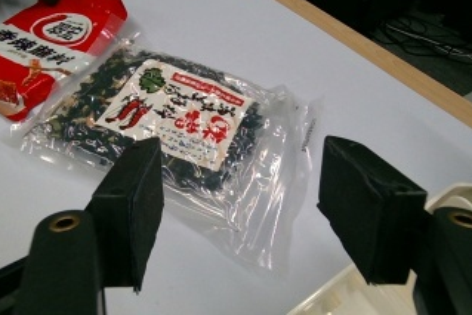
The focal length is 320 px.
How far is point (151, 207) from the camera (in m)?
0.083
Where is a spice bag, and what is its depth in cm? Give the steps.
Pixel: (224, 123)
Endpoints: (78, 82), (290, 186)
Size in the image = sqrt((290 - 78)^2 + (186 - 82)^2) = 236 px
Actual size: about 23.6 cm
Distance = focal length * actual size / size in the image = 320 * 23.6 / 236 = 32.0 cm
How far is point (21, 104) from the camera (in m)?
0.319
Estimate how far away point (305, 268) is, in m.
0.242
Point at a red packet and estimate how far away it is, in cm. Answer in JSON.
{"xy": [3, 70], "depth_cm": 34.6}
